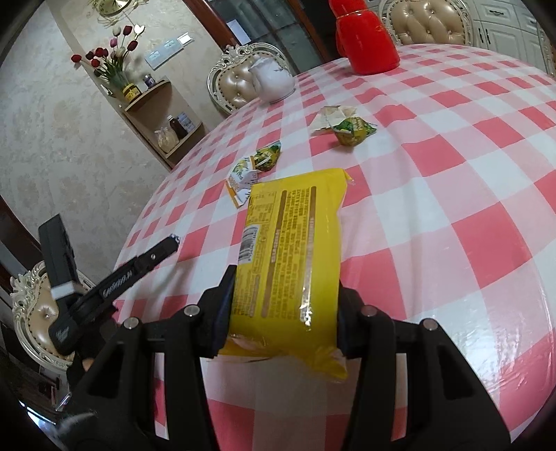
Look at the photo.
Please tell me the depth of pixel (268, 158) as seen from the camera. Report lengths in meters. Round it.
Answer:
0.32 m
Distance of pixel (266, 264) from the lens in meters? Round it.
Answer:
0.10 m
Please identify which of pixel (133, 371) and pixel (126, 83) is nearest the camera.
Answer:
pixel (133, 371)
